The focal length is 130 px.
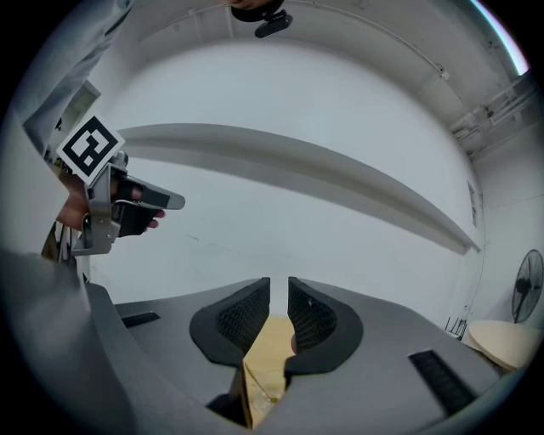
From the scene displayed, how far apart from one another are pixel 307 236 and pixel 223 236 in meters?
0.37

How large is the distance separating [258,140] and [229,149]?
19.0 centimetres

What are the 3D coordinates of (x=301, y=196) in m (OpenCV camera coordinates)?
(0.126, -0.089, 0.578)

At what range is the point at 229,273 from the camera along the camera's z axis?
20.62 inches

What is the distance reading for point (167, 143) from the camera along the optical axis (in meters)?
0.57

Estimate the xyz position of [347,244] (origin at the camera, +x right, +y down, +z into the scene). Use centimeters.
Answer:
(35.1, 13.5, 56.0)

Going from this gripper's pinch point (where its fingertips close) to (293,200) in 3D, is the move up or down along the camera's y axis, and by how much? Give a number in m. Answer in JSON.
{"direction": "up", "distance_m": 0.126}

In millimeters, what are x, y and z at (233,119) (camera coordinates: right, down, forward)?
(-159, -379, 421)

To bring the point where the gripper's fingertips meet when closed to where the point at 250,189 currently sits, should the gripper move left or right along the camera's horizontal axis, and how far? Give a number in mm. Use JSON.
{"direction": "left", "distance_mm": 100}

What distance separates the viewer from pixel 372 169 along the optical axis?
1.450 feet

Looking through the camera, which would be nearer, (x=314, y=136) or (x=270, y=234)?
(x=314, y=136)

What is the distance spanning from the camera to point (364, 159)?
1.405 feet

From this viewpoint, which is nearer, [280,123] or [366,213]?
[280,123]

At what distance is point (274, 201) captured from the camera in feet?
1.87

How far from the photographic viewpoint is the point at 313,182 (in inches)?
23.16

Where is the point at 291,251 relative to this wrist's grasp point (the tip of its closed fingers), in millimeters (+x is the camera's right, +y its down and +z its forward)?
(82, 104, 441)

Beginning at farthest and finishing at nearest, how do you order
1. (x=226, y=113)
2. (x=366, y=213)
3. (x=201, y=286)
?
1. (x=366, y=213)
2. (x=201, y=286)
3. (x=226, y=113)

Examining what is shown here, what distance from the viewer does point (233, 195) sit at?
0.57 m

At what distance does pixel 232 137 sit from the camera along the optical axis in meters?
0.50

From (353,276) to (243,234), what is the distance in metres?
0.57

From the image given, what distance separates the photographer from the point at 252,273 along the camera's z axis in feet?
1.73

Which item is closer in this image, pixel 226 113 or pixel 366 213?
pixel 226 113

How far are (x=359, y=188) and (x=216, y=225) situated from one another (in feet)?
2.40

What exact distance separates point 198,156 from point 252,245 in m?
0.53

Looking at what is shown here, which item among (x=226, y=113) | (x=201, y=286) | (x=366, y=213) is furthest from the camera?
(x=366, y=213)

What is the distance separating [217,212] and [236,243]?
0.17 m

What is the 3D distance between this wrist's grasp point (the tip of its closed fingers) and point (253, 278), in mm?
479
